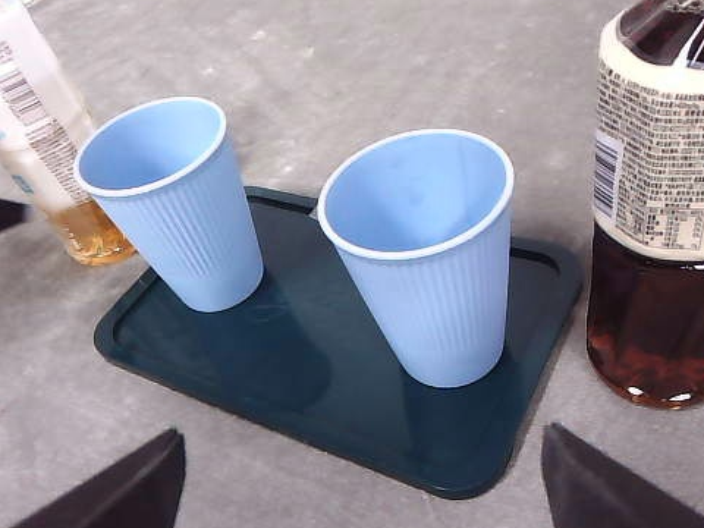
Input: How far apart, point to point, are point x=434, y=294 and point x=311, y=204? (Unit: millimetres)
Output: Best guess: 201mm.
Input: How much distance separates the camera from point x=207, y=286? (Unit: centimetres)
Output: I'd estimate 38.5cm.
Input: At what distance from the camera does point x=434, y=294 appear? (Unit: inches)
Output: Maybe 10.6in.
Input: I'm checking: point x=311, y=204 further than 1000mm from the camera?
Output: no
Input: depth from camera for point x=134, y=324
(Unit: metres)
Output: The camera is 0.413m from point x=134, y=324.
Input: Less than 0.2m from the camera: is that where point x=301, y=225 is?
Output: no
